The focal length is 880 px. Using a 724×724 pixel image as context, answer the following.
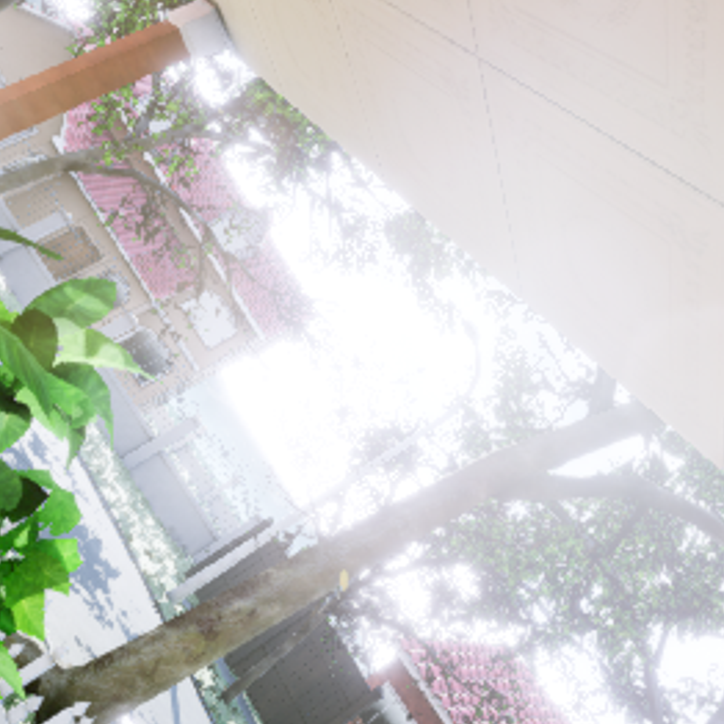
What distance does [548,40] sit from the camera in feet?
6.89

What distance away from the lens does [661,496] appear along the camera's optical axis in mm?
9773

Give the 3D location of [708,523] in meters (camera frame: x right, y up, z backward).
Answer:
(4.04, -1.86, -9.74)

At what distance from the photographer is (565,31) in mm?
2016

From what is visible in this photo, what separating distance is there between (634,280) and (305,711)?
20742 millimetres

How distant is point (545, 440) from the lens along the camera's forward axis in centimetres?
959

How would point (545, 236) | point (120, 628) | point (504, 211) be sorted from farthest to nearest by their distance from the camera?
point (120, 628) → point (504, 211) → point (545, 236)

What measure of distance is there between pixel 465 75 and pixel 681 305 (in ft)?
3.19

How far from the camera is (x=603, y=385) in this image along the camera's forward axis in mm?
10377

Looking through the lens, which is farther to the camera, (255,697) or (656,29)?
(255,697)

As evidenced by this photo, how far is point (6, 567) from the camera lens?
143 inches

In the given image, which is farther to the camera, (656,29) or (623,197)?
(623,197)

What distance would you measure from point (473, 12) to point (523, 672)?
30.8 m

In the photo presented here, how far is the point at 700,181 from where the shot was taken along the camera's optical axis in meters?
1.85

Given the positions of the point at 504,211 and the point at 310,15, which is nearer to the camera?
the point at 504,211

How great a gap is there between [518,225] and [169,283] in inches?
1415

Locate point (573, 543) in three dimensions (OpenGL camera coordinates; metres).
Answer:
(3.34, -2.78, -13.42)

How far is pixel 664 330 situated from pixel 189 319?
37.8 m

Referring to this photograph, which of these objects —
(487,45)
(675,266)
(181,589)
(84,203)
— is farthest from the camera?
(84,203)

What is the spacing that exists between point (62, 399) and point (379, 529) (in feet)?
17.8

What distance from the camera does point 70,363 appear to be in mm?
4442

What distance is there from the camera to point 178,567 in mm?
25929

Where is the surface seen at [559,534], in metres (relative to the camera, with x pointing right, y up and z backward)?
(2.99, -2.53, -12.85)
